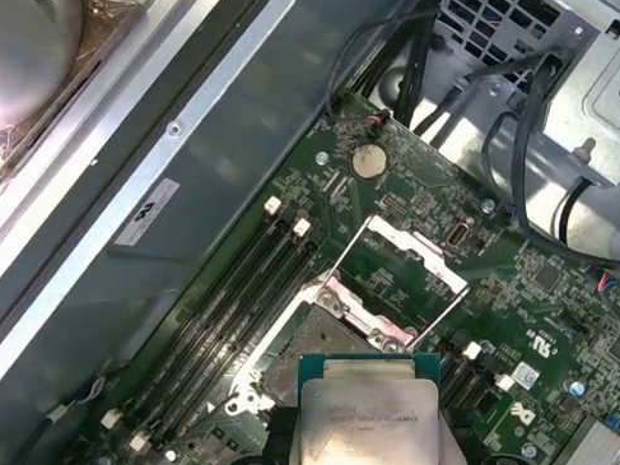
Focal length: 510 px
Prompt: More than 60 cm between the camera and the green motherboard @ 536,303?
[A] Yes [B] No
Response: B

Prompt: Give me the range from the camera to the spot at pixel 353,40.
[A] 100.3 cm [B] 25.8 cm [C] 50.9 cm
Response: B

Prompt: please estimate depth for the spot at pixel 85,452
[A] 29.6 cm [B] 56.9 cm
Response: A

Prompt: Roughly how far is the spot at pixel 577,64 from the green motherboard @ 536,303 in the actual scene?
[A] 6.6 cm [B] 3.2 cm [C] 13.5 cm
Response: C

